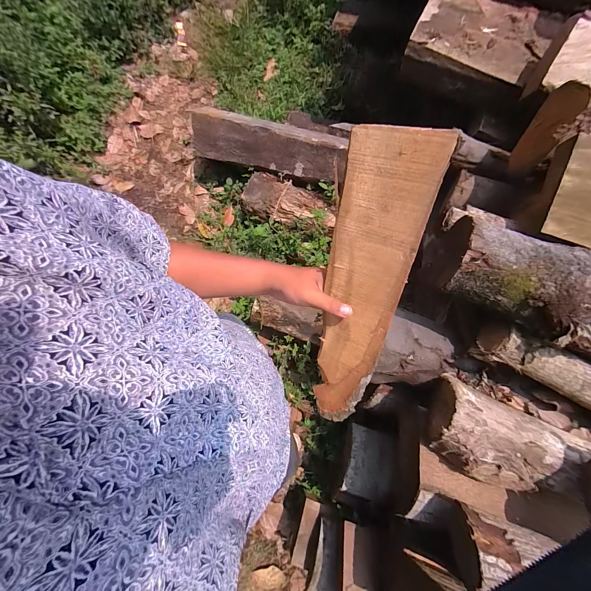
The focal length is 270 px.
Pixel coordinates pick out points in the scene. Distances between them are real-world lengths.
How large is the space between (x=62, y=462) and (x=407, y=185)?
348 mm

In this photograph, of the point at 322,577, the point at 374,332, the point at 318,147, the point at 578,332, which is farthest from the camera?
the point at 318,147

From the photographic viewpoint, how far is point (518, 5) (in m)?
0.93

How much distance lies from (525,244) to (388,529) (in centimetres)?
90.2

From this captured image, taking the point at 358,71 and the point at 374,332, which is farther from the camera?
the point at 358,71

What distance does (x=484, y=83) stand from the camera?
0.91m

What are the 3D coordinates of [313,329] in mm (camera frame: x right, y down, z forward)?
(79, 146, 1166)

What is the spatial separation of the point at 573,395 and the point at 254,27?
8.052ft

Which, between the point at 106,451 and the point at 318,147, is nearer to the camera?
the point at 106,451

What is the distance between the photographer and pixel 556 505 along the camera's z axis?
22.73 inches

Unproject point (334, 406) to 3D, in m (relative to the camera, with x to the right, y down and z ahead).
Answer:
(0.071, 0.202, 0.485)

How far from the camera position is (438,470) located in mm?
617

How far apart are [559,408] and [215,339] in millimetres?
812

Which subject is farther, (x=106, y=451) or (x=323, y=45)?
(x=323, y=45)

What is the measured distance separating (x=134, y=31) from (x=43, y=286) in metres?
2.35

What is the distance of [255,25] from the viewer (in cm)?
176.9

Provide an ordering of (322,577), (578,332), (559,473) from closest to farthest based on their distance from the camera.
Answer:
(578,332), (559,473), (322,577)

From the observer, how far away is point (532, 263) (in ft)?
1.69

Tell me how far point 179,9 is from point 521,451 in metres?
2.91

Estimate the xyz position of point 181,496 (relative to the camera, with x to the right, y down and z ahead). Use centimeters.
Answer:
(-8.6, 15.1, 20.1)

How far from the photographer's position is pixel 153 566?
0.536ft

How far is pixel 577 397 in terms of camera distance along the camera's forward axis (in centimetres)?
57.1

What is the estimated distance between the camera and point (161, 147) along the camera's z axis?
160.3 centimetres
